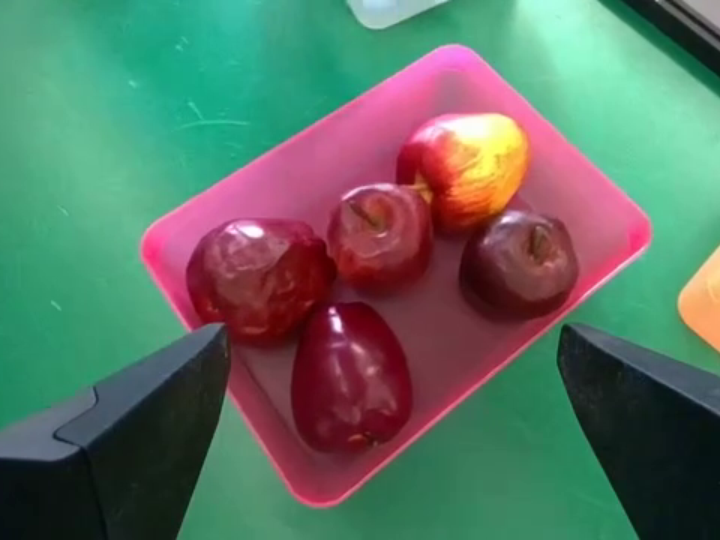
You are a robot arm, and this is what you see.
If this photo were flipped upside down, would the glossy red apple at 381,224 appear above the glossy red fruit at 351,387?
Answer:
no
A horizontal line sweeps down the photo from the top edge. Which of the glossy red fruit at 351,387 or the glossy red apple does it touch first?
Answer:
the glossy red apple
